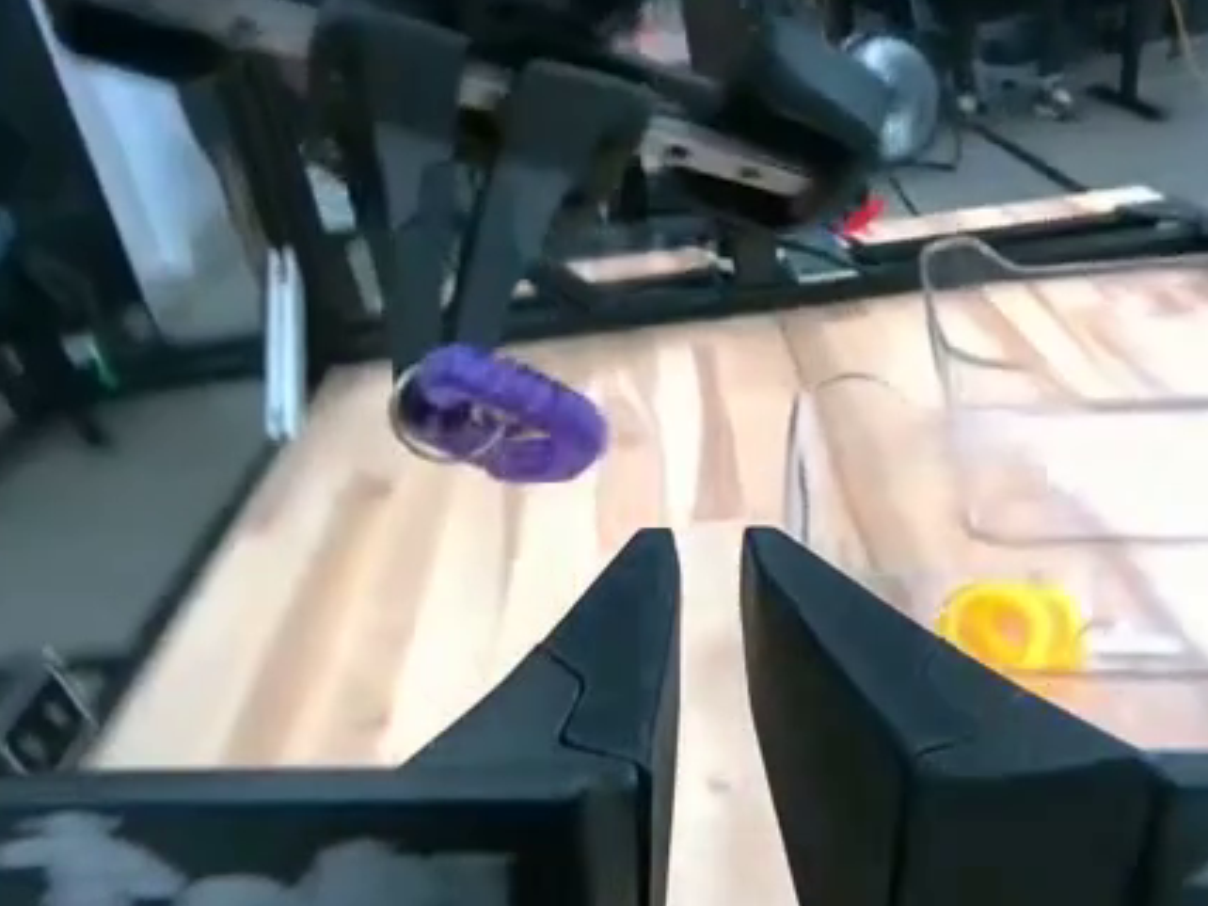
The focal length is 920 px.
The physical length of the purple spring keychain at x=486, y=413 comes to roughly 4.2 cm.
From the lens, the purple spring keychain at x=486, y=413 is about 16.9 cm away.
